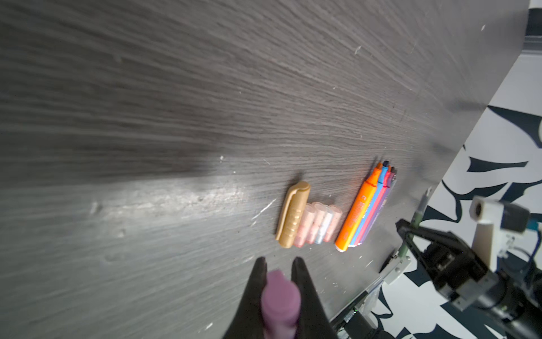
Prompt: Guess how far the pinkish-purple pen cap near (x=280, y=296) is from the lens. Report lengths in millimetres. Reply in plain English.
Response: It's roughly 65 millimeters from the lens.

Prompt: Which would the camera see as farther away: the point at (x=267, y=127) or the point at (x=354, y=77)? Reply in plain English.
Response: The farther one is the point at (x=354, y=77).

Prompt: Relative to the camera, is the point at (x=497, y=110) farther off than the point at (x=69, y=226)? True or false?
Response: True

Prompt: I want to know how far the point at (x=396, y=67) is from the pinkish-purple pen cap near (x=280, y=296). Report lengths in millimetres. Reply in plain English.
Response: Roughly 190 millimeters in a straight line.

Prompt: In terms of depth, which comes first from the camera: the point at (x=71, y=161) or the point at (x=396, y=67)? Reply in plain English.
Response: It's the point at (x=71, y=161).

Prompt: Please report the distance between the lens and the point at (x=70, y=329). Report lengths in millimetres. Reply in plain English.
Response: Depth: 95 millimeters.

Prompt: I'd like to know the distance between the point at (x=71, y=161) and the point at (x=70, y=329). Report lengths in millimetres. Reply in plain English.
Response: Roughly 88 millimeters in a straight line.

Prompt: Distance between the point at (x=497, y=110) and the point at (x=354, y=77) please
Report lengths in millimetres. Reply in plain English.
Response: Estimated: 704 millimeters.

